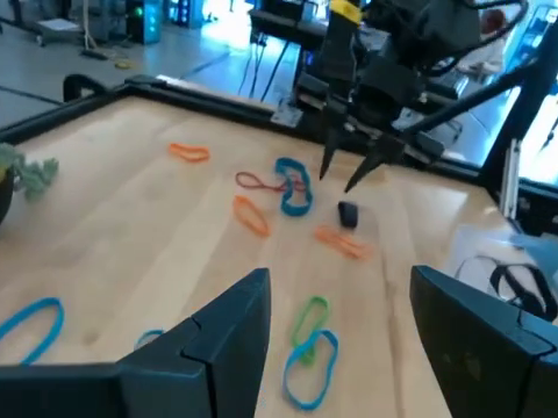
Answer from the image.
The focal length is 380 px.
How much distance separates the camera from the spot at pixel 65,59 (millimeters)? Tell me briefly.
The spot at pixel 65,59 appears at a camera distance of 3490mm.
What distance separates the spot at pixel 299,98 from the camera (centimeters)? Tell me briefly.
Relative to the camera, the spot at pixel 299,98 sits at a depth of 45.8cm.
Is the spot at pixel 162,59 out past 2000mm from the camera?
yes
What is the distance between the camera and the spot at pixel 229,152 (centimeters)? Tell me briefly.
From where the picture was taken, the spot at pixel 229,152 is about 60.6cm away.
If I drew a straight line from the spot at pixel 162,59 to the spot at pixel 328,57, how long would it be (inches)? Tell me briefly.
Going straight from the spot at pixel 162,59 to the spot at pixel 328,57 covers 150.4in.
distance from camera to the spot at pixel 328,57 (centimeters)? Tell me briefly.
From the lens, the spot at pixel 328,57 is about 65.7cm away.
